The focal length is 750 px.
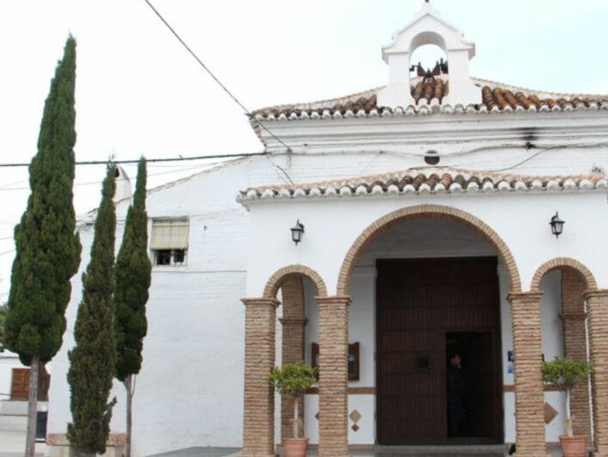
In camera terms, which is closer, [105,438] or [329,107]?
[105,438]

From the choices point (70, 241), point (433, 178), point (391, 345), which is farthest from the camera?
point (391, 345)

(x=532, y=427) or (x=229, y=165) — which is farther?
(x=229, y=165)

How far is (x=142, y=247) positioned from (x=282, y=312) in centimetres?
272

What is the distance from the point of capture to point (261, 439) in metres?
11.2

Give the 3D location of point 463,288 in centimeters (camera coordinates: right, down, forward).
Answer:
(293, 111, 1372)

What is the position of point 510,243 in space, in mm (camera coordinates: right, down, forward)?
(3095, 220, 11115)

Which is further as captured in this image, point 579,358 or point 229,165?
point 229,165

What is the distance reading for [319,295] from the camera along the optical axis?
11508 millimetres

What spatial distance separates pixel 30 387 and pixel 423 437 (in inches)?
283

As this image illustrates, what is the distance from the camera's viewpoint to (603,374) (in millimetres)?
10441

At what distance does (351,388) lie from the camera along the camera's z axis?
43.8 ft

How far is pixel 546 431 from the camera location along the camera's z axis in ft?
41.1

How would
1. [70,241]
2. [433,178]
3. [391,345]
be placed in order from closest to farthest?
[70,241] → [433,178] → [391,345]

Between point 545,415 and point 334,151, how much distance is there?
20.2 feet

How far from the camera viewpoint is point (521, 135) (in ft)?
45.9

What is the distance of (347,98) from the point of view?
15.5m

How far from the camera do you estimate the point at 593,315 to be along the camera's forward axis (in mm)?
10656

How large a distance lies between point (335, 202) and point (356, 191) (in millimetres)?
409

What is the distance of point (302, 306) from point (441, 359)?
270 centimetres

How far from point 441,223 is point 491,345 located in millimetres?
2361

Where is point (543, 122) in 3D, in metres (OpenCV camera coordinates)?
(4.50, -1.99, 13.88)

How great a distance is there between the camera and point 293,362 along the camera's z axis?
43.6ft
